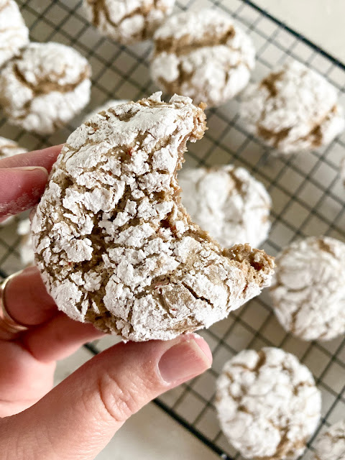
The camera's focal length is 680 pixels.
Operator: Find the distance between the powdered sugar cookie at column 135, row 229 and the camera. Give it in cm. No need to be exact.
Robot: 17 centimeters
